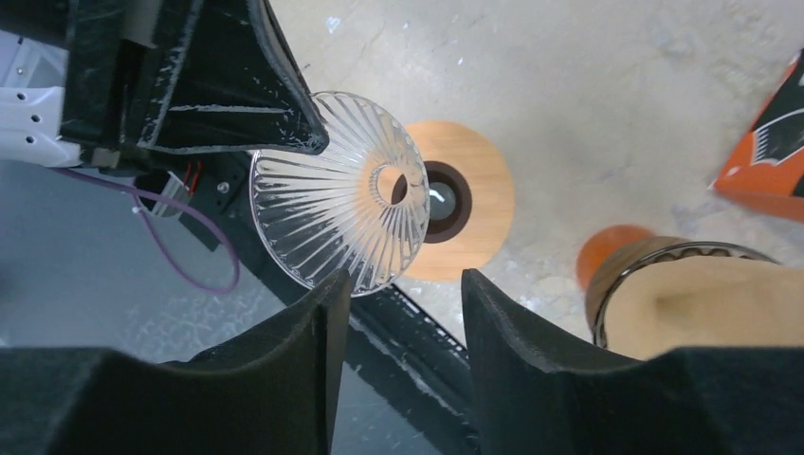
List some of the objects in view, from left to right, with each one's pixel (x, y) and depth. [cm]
1. round wooden coaster: [487, 176]; 29.4 cm
2. orange ball: [606, 242]; 40.8 cm
3. brown cylindrical container: [631, 257]; 27.5 cm
4. orange and black box: [764, 173]; 31.8 cm

